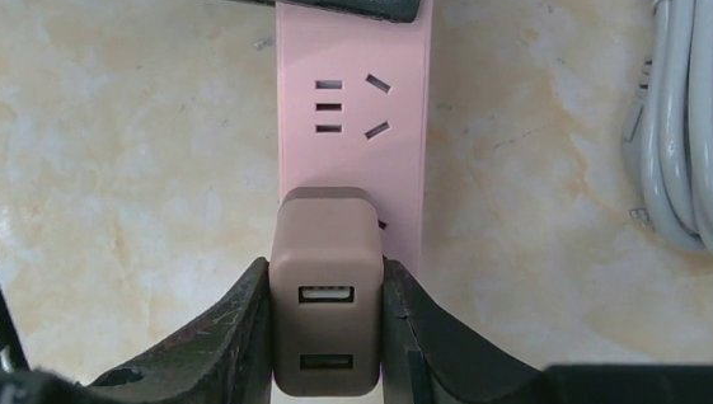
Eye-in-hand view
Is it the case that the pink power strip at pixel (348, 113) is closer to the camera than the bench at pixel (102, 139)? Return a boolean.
True
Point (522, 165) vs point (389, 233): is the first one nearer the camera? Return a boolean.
False
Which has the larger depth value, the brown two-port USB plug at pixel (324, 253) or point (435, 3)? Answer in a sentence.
Point (435, 3), it's more distant.
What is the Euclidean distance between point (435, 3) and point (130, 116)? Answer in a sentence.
I'd say 146 millimetres.
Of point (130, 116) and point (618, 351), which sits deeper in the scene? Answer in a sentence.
It's point (130, 116).
